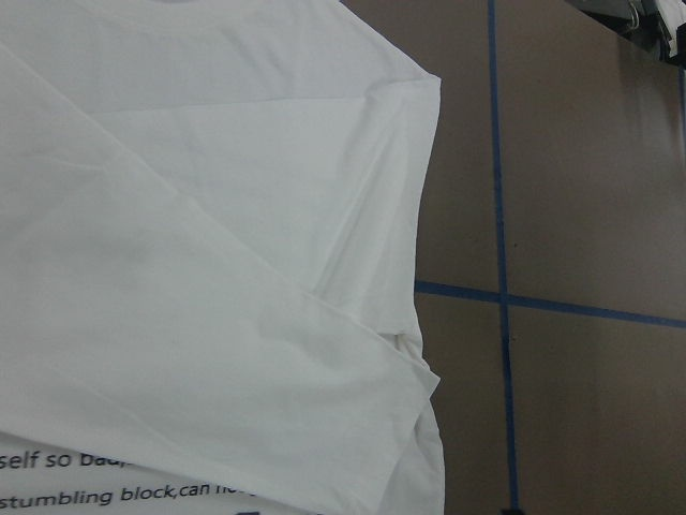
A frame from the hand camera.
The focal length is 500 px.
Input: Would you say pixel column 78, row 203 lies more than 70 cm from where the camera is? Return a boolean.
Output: False
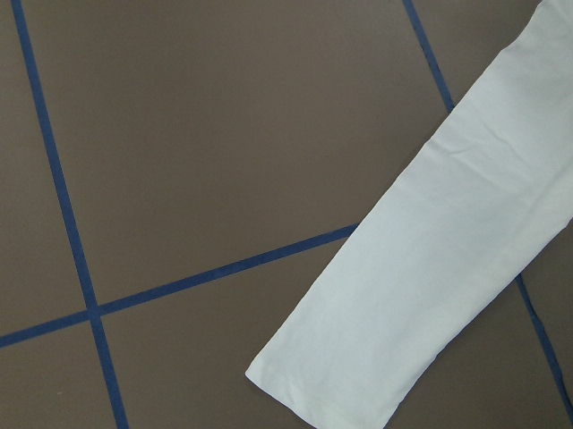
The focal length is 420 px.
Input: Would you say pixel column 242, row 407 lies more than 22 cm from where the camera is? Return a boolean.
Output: True
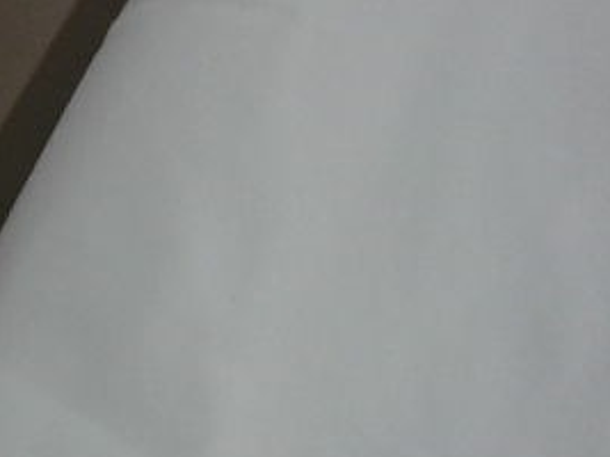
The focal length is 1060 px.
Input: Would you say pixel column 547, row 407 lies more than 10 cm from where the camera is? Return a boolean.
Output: True
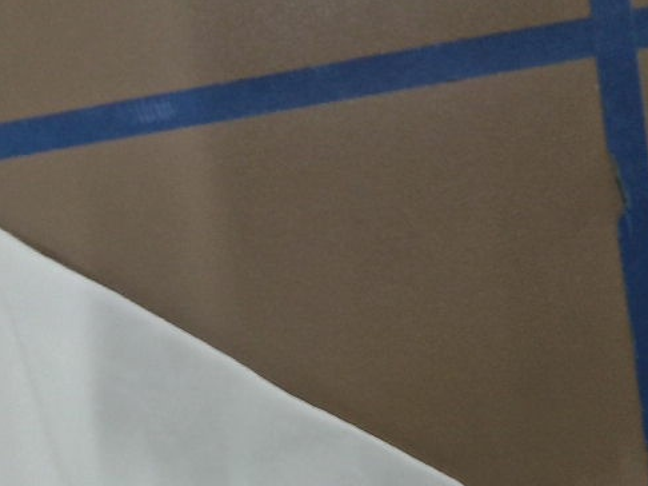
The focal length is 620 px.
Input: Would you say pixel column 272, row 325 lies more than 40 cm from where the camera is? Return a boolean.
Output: False
